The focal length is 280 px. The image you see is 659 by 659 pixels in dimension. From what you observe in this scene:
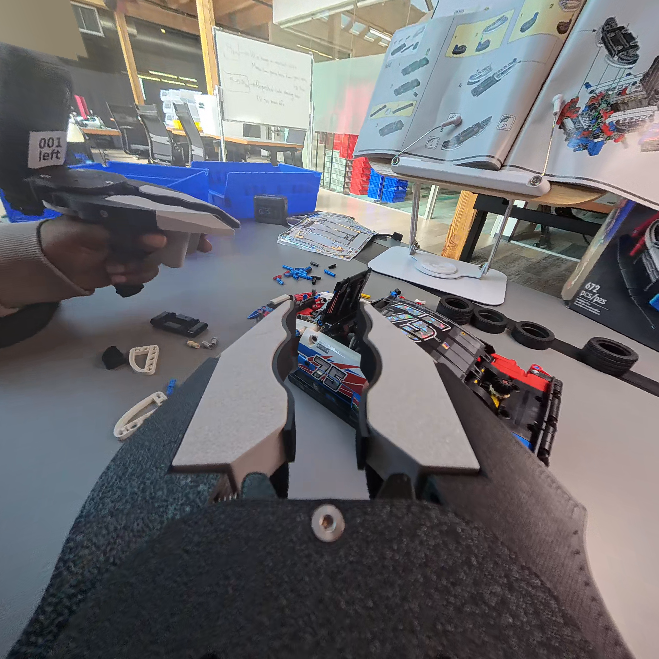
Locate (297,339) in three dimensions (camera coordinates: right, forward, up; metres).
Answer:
(-0.029, 0.250, -0.009)

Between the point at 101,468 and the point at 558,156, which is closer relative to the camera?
the point at 101,468

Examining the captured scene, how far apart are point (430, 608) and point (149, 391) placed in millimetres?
254

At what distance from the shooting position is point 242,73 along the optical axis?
2447 mm

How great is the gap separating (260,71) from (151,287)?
10.283ft

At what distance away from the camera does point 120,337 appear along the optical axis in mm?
284

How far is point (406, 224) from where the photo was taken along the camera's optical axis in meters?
3.604

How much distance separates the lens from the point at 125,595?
0.136 feet

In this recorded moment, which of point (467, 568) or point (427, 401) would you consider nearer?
point (467, 568)

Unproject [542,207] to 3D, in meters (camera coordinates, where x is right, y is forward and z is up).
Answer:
(1.119, 1.454, 0.642)

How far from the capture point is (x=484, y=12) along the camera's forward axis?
14.35 inches

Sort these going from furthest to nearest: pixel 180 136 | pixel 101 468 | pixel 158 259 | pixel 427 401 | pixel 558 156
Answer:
pixel 180 136 → pixel 558 156 → pixel 158 259 → pixel 101 468 → pixel 427 401

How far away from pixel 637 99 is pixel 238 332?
48.7cm

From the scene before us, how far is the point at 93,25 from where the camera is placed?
492.4cm

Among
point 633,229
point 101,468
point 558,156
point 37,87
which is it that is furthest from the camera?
point 633,229

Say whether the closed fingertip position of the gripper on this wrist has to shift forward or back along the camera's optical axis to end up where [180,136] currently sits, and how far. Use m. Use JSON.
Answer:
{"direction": "forward", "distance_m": 3.917}

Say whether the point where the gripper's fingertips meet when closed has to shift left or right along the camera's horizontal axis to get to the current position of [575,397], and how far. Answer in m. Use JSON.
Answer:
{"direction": "right", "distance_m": 0.237}

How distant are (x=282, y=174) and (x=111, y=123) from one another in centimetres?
629.8

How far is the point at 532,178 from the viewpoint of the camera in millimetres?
326

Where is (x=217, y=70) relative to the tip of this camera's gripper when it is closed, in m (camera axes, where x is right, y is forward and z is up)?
(-0.956, 2.213, 2.204)

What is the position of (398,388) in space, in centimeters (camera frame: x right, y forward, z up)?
(2.1, 8.3, -1.8)

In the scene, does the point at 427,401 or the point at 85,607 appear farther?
the point at 427,401

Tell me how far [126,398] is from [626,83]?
22.55 inches

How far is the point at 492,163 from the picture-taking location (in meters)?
0.342

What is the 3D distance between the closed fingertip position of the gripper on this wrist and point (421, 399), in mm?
85

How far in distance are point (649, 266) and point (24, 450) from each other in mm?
634

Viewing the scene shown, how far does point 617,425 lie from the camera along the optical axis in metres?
0.242
